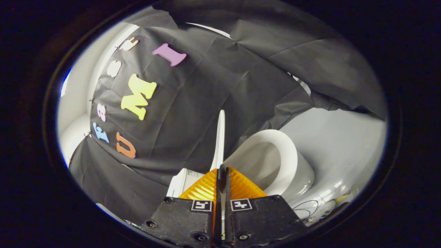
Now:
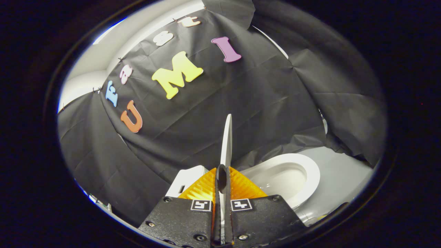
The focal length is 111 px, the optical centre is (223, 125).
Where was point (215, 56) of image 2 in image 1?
[161, 65]
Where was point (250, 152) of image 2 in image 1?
[240, 138]
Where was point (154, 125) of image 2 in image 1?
[144, 146]
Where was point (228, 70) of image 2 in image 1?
[179, 72]
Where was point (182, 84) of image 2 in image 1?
[145, 103]
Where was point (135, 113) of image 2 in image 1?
[125, 141]
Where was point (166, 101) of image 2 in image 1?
[141, 122]
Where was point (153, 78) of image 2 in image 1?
[122, 107]
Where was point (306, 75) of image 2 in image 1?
[253, 44]
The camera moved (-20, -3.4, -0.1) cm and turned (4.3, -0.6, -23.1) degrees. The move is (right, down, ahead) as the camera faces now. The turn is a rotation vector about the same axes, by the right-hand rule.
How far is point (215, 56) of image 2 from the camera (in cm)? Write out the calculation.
Match in image 1: (161, 65)
Lens distortion: too large to triangulate
Depth: about 75.8 cm
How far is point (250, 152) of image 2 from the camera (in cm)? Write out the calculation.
Match in image 1: (240, 138)
Lens distortion: too large to triangulate
Depth: about 112.7 cm
